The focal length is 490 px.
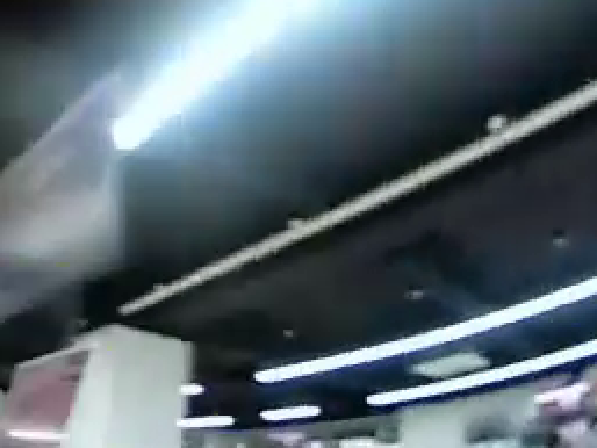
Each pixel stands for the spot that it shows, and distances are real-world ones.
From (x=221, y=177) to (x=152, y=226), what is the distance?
1.621 ft

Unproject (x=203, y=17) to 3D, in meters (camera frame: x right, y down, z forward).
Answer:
(-0.269, -0.675, 1.484)

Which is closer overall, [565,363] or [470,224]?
[470,224]

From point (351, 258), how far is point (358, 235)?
8.22 inches

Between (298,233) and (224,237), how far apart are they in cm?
39.9

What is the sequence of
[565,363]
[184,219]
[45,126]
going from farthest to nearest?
[565,363] → [184,219] → [45,126]

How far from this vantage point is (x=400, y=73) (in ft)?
6.192

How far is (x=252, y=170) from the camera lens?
2.208 m

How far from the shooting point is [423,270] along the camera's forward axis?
2.896 metres

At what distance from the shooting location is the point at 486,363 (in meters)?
3.942

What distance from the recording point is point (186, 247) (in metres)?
2.595

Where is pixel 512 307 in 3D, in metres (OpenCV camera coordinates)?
(1.599, 0.542, 3.336)

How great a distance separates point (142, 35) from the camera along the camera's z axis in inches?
59.27

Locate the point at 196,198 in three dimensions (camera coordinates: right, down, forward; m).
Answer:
(-0.480, -0.122, 2.295)

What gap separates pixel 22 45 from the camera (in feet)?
4.688

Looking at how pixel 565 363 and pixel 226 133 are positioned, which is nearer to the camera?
pixel 226 133

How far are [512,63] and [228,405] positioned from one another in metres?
3.343

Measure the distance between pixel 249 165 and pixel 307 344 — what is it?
1783mm

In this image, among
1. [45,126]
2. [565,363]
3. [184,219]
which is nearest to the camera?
[45,126]

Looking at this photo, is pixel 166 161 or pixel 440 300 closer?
pixel 166 161

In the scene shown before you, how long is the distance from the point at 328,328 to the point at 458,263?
3.381 ft

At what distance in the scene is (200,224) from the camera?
8.061ft

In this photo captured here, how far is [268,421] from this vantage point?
388.7 centimetres
